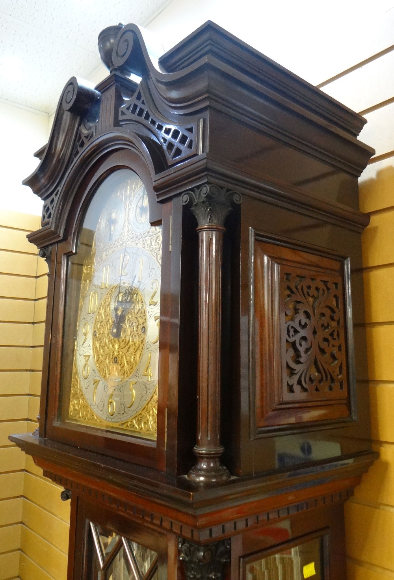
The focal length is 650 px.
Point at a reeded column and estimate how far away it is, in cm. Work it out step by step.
Position in the image: (210, 326)
Edge pixels: (207, 481), (210, 186)
Apparent size = sqrt((210 - 207)^2 + (481 - 186)^2) = 295 px
Physical size ≈ 44.1 cm
Distance = focal length * physical size / apparent size = 650 * 44.1 / 295 = 97.2 cm
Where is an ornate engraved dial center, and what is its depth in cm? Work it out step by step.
Position in the image: (127, 329)
Edge pixels: (112, 382), (125, 286)
Apparent size = sqrt((125 - 112)^2 + (382 - 286)^2) = 97 px
Physical size ≈ 17.6 cm
Distance = focal length * physical size / apparent size = 650 * 17.6 / 97 = 117.9 cm
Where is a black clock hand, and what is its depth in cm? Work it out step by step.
Position in the image: (122, 309)
Edge pixels: (114, 337), (134, 275)
Apparent size = sqrt((134 - 114)^2 + (337 - 275)^2) = 65 px
Physical size ≈ 12.1 cm
Distance = focal length * physical size / apparent size = 650 * 12.1 / 65 = 121.0 cm
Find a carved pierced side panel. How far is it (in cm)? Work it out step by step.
Position in the image: (299, 337)
Edge pixels: (296, 244), (304, 426)
Apparent size = sqrt((304 - 296)^2 + (426 - 244)^2) = 182 px
Physical size ≈ 30.5 cm
Distance = focal length * physical size / apparent size = 650 * 30.5 / 182 = 108.9 cm
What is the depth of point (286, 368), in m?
1.070
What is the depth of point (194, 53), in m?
1.025
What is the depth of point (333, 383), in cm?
116.4
